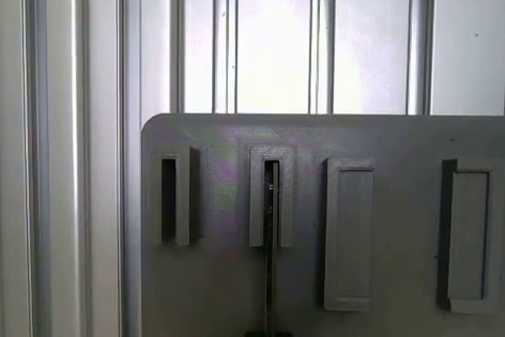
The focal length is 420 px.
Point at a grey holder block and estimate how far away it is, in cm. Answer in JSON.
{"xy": [474, 184], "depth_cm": 15.7}
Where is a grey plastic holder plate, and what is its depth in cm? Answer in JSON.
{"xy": [367, 253], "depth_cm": 15.9}
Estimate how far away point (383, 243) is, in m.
0.166
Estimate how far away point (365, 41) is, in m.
0.170
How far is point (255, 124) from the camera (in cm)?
16.6
